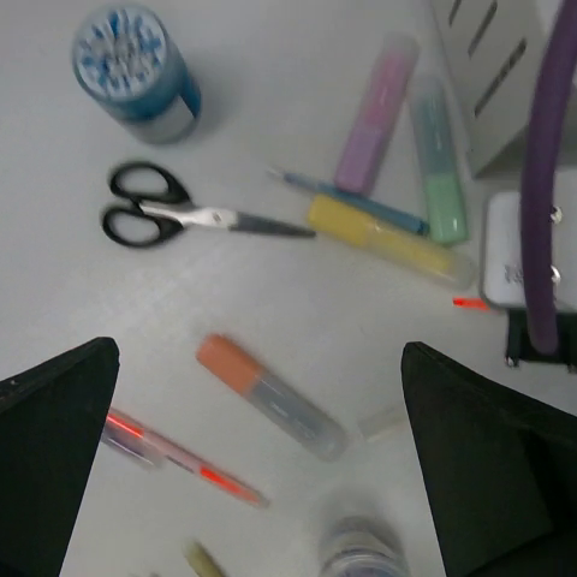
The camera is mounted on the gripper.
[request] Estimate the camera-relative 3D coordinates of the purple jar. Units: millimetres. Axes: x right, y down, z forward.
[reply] (53, 153, 275)
